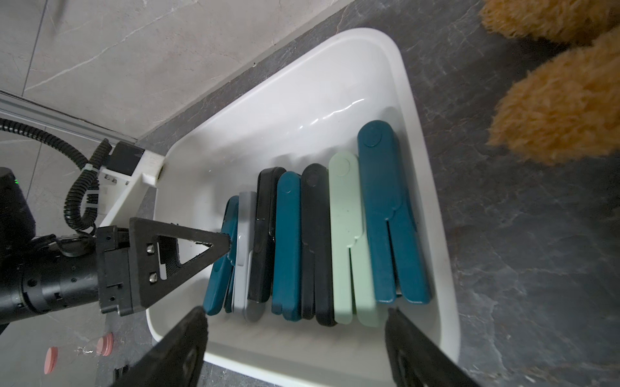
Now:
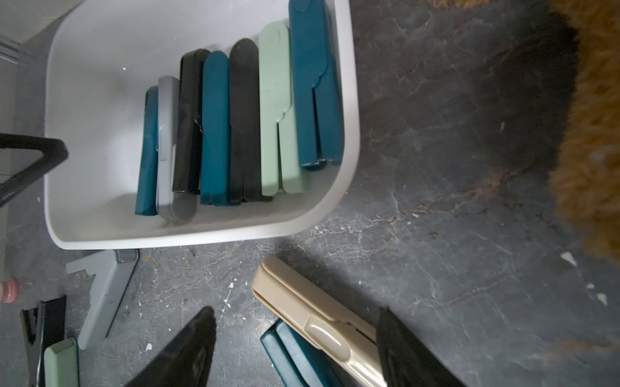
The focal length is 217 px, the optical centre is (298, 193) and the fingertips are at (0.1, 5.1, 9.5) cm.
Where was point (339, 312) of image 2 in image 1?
out of view
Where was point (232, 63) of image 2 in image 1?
[304, 184]
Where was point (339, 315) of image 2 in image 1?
out of view
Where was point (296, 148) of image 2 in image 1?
[371, 278]
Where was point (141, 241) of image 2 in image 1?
[213, 356]
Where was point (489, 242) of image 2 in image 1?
out of view
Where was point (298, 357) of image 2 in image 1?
out of view
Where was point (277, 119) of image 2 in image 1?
[349, 245]
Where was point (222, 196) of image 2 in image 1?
[293, 311]
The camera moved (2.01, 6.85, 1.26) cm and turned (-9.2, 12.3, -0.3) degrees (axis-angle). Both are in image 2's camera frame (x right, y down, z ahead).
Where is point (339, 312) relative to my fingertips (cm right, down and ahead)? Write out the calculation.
Match in image 1: out of view, so can't triangulate
Depth by eye ≈ 17.0 cm
Right of the camera ≈ 3.2 cm
Down from the camera ≈ 8.7 cm
Offset = (right, down, depth) − fingertips = (3.2, 8.7, 17.0) − (0.1, 5.1, 9.5) = (3.1, 3.6, 7.5) cm
Would closing now pinch that exact spot? no
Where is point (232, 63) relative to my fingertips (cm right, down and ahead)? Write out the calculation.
Match in image 1: (304, 184)
Lens distortion: small, but non-square pixels can throw off triangulation
Depth by eye ≈ 20.0 cm
Right of the camera ≈ -6.1 cm
Down from the camera ≈ -11.2 cm
Offset = (right, down, depth) − fingertips = (-6.1, -11.2, 20.0) − (0.1, 5.1, 9.5) = (-6.2, -16.3, 10.5) cm
Would closing now pinch that exact spot? no
